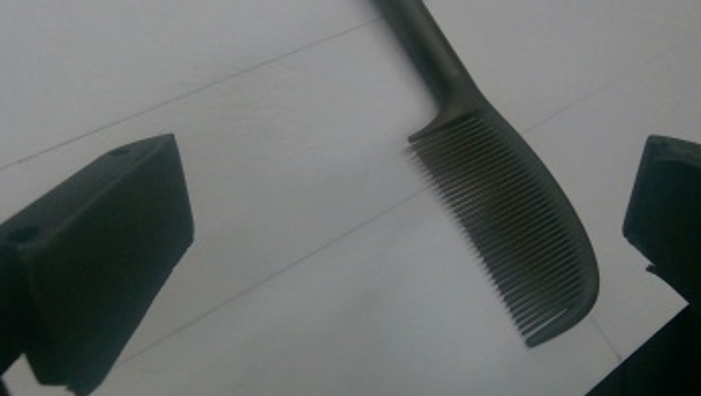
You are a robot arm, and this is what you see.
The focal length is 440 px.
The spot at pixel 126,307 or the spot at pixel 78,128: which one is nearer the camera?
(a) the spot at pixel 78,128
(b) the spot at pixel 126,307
b
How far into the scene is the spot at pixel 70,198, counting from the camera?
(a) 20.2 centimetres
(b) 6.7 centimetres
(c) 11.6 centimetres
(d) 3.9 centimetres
b
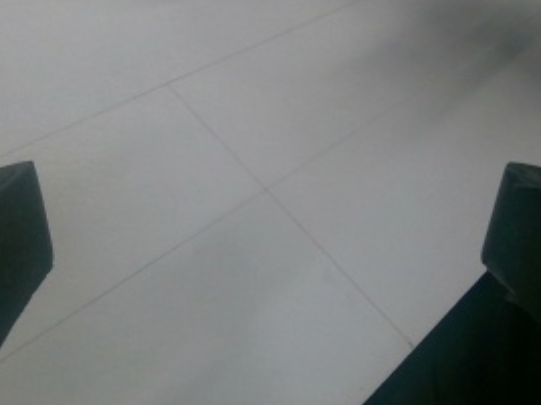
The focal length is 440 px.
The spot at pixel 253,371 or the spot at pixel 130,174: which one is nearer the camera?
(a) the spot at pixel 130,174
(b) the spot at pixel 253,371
b
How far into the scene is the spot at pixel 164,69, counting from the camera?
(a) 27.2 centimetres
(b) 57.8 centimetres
a
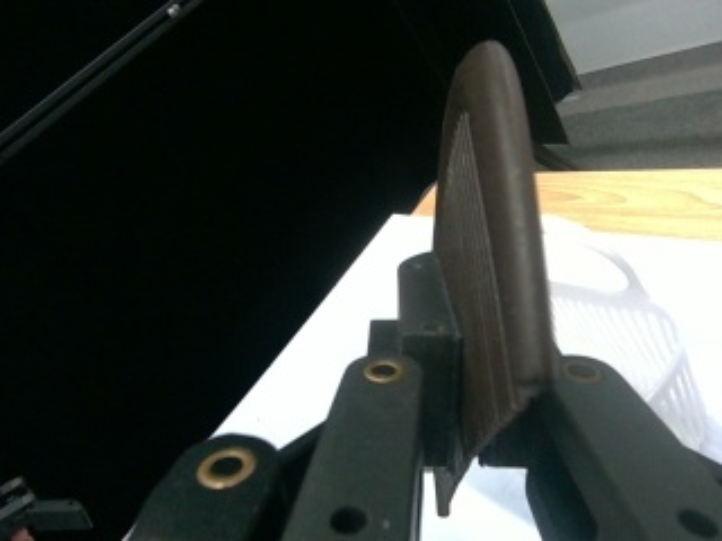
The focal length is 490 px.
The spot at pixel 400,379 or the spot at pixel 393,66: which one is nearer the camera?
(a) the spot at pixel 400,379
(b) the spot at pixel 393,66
a
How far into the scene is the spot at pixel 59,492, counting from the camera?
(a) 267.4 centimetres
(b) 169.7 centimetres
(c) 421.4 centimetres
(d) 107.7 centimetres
d
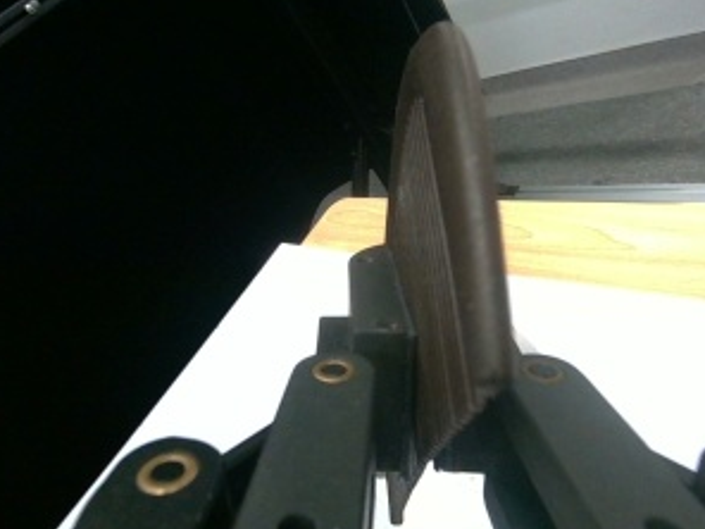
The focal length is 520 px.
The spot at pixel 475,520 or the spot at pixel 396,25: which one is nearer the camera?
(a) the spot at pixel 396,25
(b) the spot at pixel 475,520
b
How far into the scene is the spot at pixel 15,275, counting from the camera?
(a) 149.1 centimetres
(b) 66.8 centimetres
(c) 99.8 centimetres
c
